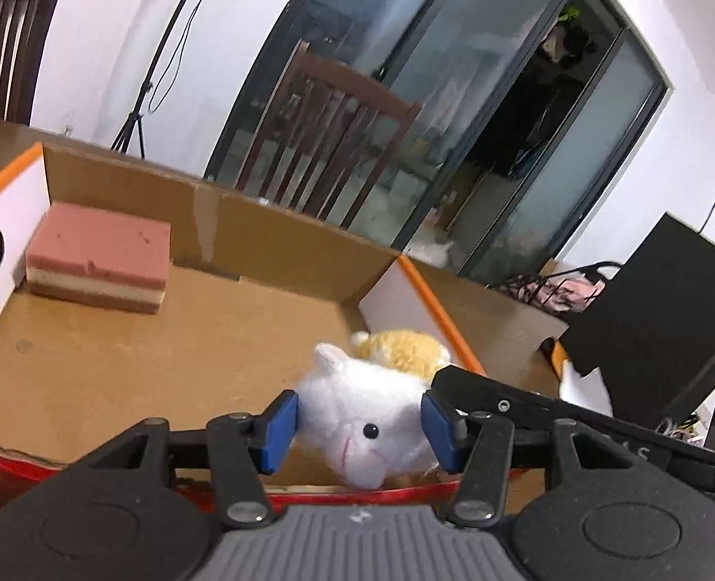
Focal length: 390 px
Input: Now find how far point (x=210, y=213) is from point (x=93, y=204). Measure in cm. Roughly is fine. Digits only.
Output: 9
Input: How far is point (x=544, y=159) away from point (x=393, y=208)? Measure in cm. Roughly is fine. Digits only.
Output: 99
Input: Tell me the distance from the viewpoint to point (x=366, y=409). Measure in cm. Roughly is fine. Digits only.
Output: 13
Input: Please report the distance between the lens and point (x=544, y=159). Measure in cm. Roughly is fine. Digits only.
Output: 208
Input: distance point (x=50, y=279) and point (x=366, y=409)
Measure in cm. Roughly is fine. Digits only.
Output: 20
